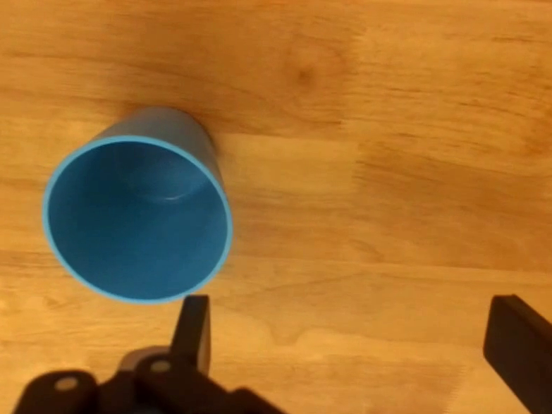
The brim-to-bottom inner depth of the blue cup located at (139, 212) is 8.7 cm.
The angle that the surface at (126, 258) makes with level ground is 88°.
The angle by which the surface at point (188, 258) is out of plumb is 4°.
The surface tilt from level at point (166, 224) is 86°.
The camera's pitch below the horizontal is 64°.
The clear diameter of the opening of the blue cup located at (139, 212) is 7.0 cm.
